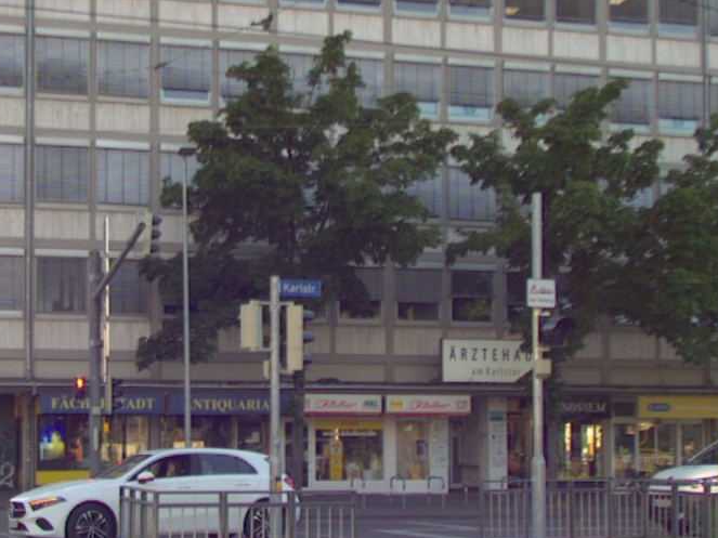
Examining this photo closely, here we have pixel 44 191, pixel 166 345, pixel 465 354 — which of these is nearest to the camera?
pixel 166 345

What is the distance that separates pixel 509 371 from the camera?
32325 millimetres

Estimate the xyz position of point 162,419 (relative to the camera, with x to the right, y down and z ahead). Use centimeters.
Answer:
(-556, 412, 3018)

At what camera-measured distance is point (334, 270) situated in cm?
2794

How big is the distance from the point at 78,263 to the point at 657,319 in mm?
15587

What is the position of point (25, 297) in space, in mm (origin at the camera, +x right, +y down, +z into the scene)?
(-9248, 661, 29187)

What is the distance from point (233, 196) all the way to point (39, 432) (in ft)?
28.4

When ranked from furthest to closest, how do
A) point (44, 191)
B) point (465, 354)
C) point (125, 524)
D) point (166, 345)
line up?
point (465, 354) > point (44, 191) > point (166, 345) > point (125, 524)

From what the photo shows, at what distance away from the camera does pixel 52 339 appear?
29.3m

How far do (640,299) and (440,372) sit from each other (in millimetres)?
6210

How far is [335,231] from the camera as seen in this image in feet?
108

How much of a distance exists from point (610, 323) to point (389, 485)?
8807mm

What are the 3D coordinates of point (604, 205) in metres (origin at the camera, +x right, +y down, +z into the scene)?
(5.61, -1.39, 27.41)

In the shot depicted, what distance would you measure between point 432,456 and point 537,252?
7.84 meters

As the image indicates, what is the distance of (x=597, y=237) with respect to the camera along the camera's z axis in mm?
27496

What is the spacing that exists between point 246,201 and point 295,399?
23.7 ft

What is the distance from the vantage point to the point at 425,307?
3485 cm

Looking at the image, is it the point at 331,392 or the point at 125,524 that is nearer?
the point at 125,524

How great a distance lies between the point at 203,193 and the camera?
27.8 meters

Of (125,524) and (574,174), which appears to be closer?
(125,524)

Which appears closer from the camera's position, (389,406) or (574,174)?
(574,174)

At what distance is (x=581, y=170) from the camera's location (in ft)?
92.7

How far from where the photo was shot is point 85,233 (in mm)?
30101
